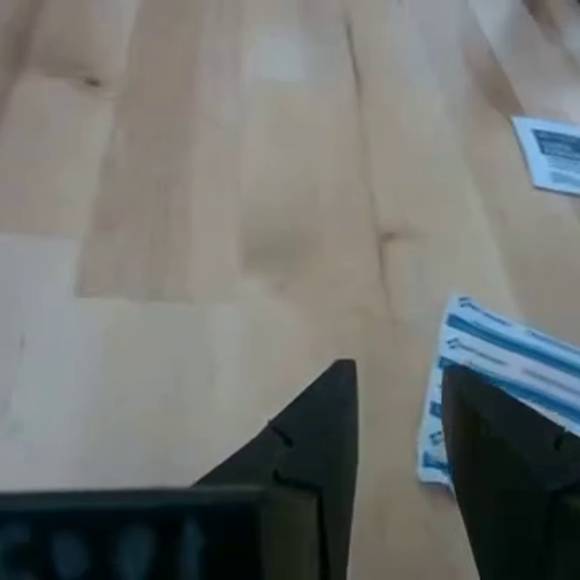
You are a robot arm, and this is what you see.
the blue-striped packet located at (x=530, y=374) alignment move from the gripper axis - Right: 0.043 meters and down: 0.022 meters.
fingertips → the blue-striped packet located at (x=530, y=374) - 0.065 meters.
